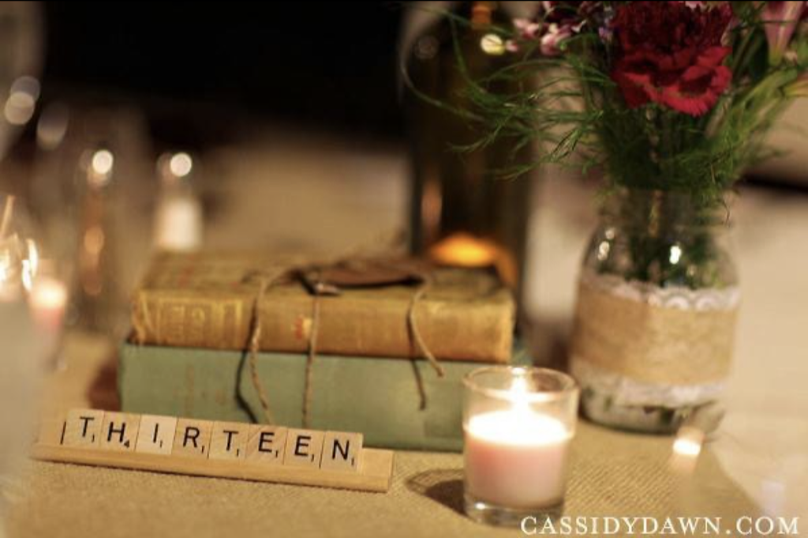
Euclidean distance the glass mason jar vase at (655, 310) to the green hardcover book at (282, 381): 19.9 cm.
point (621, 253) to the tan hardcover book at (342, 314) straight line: 16.0 cm.
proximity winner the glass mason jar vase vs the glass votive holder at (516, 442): The glass votive holder.
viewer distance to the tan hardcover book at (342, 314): 76.9 cm.
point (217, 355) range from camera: 77.5 cm.
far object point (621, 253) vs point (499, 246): Point (499, 246).
